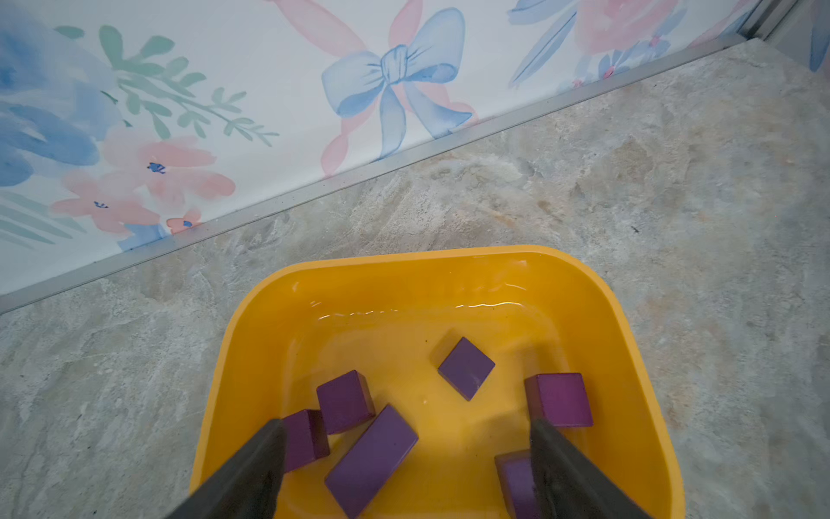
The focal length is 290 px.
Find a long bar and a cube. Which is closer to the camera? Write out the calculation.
Long bar: pixel (371, 458), depth ≈ 18.5 cm
Cube: pixel (467, 368), depth ≈ 20.8 cm
Depths: 18.5 < 20.8
Closer: long bar
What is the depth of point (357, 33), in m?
0.244
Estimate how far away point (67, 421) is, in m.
0.233
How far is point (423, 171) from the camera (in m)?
0.313
